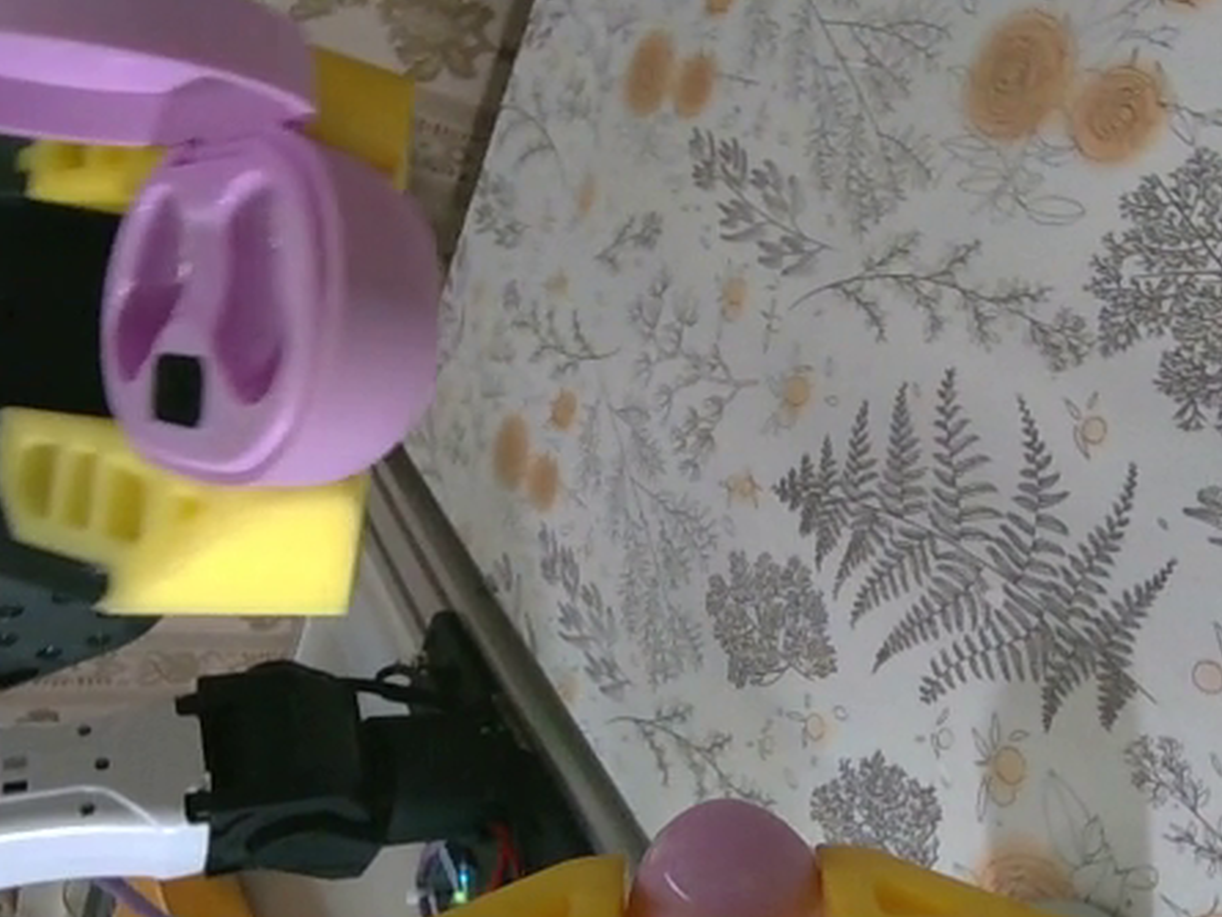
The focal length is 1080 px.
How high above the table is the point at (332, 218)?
234 mm
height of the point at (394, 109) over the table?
214 mm
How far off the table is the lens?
269 mm
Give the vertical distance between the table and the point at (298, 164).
237 mm
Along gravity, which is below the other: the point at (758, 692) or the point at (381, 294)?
the point at (758, 692)
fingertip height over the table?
207 mm
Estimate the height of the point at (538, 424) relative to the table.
0 mm
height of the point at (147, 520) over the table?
240 mm
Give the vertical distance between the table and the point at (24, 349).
251 mm
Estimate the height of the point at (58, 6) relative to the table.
260 mm
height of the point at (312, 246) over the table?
236 mm
